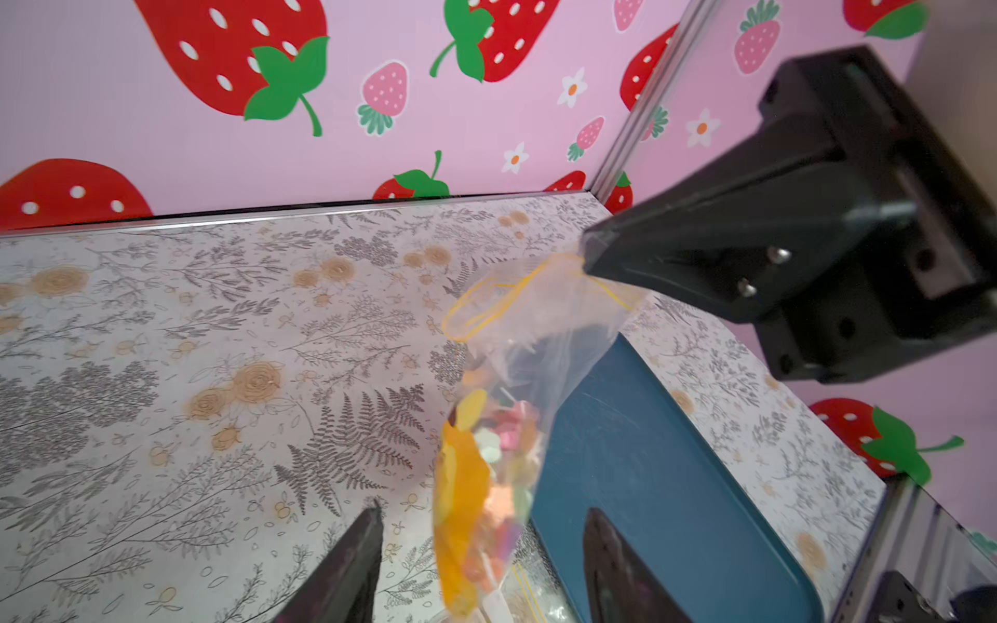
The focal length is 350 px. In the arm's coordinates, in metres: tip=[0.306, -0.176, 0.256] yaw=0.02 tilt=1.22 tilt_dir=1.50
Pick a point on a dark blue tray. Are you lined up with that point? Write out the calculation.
Dark blue tray: pixel (631, 461)
Spot straight below the gripper: (405, 610)
Gap right in the image ≈ 0.230 m
Gap up in the image ≈ 0.127 m
Image right, in the arm's axes = (cos(yaw), sin(yaw)) = (cos(0.02), sin(0.02)) = (1.000, 0.020)
Image up, in the arm's axes = (-sin(yaw), cos(yaw)) = (-0.020, 1.000)
Move = gap right × image right + gap up × image up = 0.230 × (1.000, 0.020) + 0.127 × (-0.020, 1.000) = (0.227, 0.132) m
Goal = tip + move = (0.306, -0.176) + (0.227, 0.132) = (0.533, -0.044) m
Length of the move = √(0.227² + 0.132²) = 0.263 m
Lined up (within 0.02 m)? 0.263 ≥ 0.02, so no
